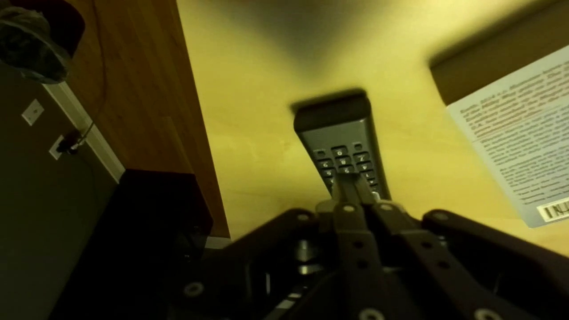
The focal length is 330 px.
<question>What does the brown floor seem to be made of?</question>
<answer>Wood or wood-look planks</answer>
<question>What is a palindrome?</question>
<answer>A palindrome is a word or phrase that reads the same forwards and backwards, such as "level".</answer>
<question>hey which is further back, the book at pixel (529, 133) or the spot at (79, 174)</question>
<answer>the spot at (79, 174)</answer>
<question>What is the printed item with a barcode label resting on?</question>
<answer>A pale yellowish tabletop</answer>
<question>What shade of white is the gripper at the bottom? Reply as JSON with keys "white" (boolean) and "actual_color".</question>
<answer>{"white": false, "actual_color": "black"}</answer>
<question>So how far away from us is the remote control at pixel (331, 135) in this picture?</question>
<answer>about 21.1 cm</answer>
